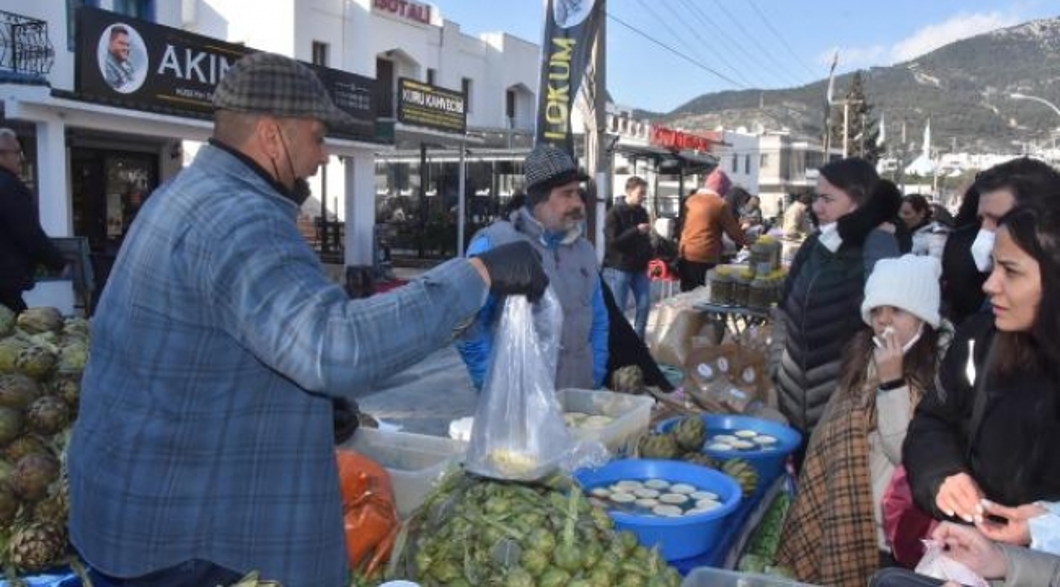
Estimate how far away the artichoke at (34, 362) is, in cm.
287.1
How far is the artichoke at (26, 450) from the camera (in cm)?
266.0
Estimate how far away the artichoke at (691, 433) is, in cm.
311.5
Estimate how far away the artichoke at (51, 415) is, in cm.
273.2
